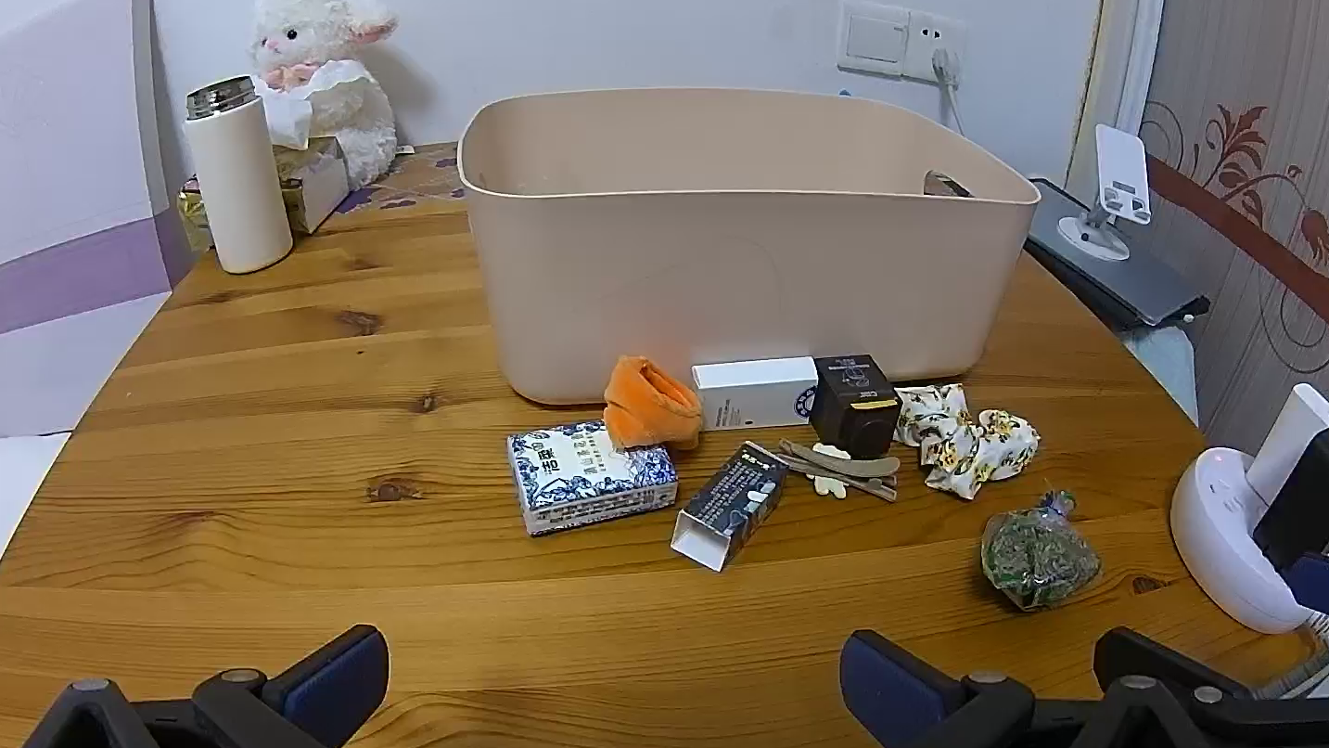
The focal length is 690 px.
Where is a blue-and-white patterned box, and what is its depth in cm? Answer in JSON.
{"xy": [589, 475], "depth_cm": 28.3}
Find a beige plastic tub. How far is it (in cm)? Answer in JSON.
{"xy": [747, 234], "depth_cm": 27.6}
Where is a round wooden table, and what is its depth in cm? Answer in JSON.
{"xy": [264, 457], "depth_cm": 32.8}
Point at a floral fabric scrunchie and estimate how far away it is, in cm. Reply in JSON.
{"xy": [974, 443], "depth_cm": 29.9}
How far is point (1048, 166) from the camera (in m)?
0.792
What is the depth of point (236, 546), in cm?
28.4
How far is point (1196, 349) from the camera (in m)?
0.661
